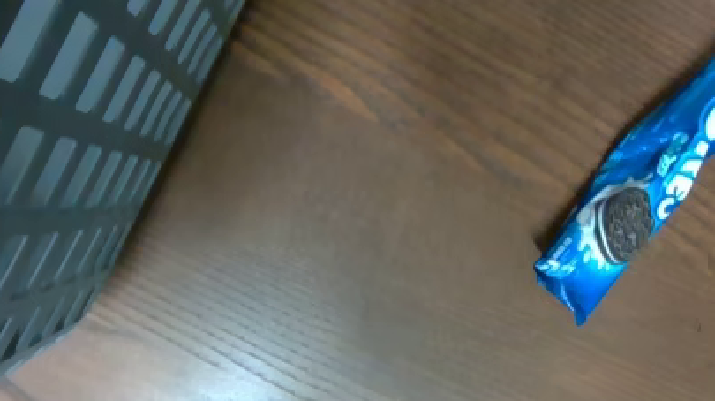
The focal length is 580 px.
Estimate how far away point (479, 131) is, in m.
0.365
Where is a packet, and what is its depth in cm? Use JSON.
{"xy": [710, 117], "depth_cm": 33.8}
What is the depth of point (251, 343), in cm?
36.0
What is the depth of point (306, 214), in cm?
35.7
